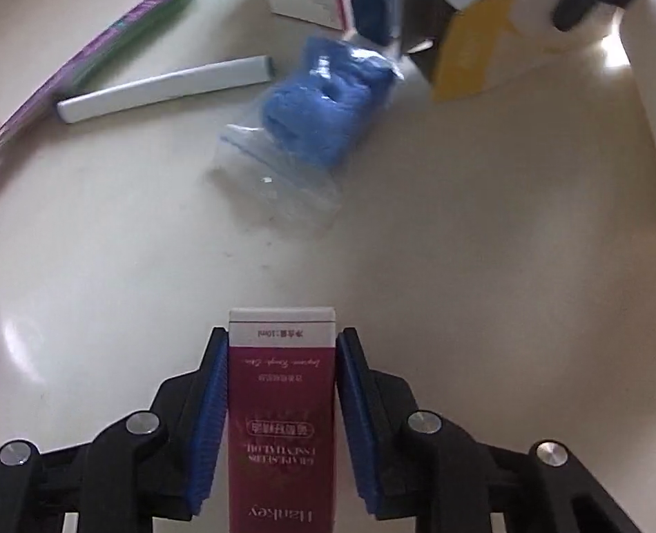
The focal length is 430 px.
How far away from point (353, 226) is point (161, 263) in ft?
0.255

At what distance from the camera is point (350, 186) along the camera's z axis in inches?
6.25

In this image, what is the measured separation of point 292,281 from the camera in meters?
0.153

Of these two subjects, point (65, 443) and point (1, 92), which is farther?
point (1, 92)

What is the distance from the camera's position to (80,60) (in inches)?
7.46

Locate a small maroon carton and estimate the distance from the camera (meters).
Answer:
(281,429), 0.106 meters

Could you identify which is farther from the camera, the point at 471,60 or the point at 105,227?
the point at 105,227

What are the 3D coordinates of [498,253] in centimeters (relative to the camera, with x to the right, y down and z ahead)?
(6.1, -0.4, 14.5)

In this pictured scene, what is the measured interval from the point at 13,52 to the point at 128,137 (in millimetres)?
175

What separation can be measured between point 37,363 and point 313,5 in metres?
0.210

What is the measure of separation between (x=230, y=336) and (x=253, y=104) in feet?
0.358

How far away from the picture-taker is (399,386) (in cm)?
9.6

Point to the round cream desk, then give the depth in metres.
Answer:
(490, 297), 0.142 metres

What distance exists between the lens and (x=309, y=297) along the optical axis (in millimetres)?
151

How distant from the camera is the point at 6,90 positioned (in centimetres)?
21.3

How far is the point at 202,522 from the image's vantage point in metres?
0.134

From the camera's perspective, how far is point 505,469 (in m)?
0.075

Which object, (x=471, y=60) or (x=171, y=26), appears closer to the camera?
(x=471, y=60)

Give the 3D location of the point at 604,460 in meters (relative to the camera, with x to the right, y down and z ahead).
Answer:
(0.103, 0.072, 0.120)
